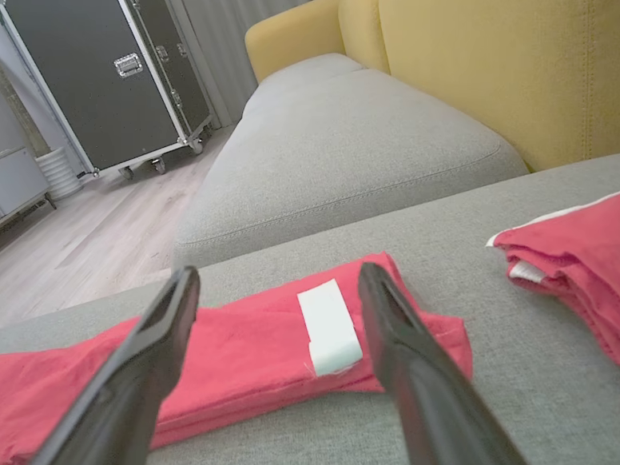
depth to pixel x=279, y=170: 2 feet.
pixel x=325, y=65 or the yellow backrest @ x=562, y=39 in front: The yellow backrest @ x=562, y=39.
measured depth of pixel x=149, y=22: 8 feet.
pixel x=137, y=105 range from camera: 8 feet.
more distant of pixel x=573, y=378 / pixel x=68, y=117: Pixel x=68, y=117.
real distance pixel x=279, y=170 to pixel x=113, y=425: 2 feet.
